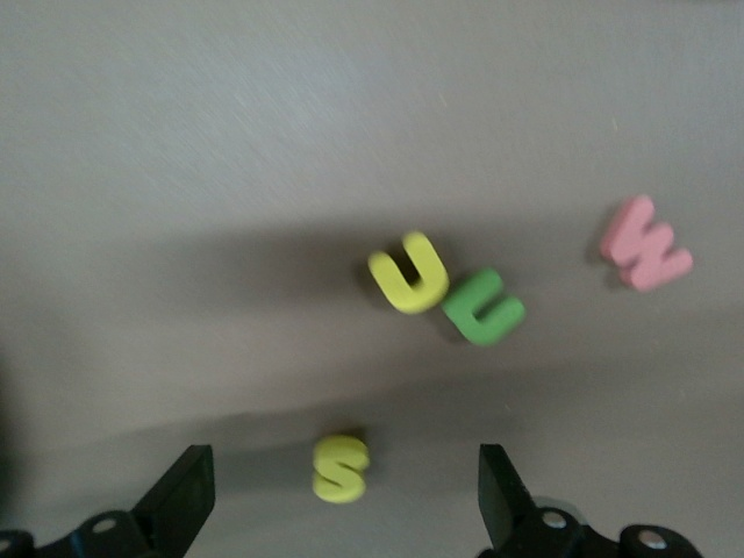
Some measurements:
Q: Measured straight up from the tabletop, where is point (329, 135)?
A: 0.0 cm
